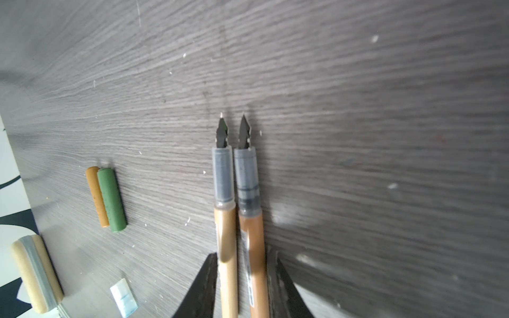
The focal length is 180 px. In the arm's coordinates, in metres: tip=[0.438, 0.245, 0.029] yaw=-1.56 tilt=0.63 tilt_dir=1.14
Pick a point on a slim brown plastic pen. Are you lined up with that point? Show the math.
Slim brown plastic pen: pixel (246, 169)
Spot straight below the gripper: (241, 262)
Offset right in the picture ≈ 0.004 m
Offset up in the picture ≈ 0.049 m
Picture right, in the arm's axes = (cos(yaw), sin(yaw)) = (cos(-1.56), sin(-1.56)) = (0.011, -1.000)
Picture up, in the arm's axes = (-sin(yaw), cos(yaw)) = (1.000, 0.011)
Move = offset right × picture right + offset up × picture up = 0.004 × (0.011, -1.000) + 0.049 × (1.000, 0.011) = (0.049, -0.003) m
Goal = tip + move = (0.438, 0.245) + (0.049, -0.003) = (0.487, 0.242) m
Length of the move = √(0.049² + (-0.003)²) = 0.049 m
Lined up (within 0.02 m)? 0.049 ≥ 0.02, so no
